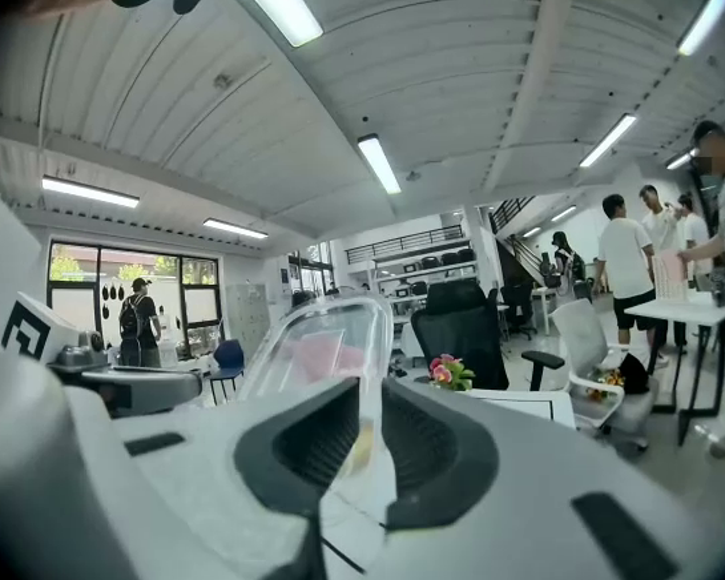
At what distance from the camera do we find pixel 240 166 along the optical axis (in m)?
1.950

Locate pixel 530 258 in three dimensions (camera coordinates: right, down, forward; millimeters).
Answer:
(4280, -782, 4160)

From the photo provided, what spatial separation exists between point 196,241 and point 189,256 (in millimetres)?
374

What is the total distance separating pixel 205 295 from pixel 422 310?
4.683 m

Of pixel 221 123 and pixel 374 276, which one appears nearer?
pixel 221 123

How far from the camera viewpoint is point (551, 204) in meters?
3.210

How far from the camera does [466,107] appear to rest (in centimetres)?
146.2

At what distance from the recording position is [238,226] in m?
2.764

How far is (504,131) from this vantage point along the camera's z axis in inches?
68.30

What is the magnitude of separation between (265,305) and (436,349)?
4.824 meters

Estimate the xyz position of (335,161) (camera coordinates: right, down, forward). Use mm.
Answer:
(-339, -1554, 2182)

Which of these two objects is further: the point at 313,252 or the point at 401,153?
the point at 313,252

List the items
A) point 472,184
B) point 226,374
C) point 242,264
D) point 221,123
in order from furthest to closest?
1. point 242,264
2. point 472,184
3. point 226,374
4. point 221,123

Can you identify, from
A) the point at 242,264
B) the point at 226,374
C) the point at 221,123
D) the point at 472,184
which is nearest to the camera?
the point at 221,123

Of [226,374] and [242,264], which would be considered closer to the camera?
[226,374]

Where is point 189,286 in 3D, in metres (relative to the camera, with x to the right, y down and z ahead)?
(-3.631, -0.046, 3.526)

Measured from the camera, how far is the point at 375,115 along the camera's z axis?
62.63 inches

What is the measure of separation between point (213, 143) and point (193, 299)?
3.393 m

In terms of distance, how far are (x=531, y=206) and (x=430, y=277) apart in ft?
10.717

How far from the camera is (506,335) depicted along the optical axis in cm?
288.1

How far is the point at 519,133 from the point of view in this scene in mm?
1603

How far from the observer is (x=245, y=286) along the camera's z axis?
4.443 meters

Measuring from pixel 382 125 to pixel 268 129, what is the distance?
115.6cm
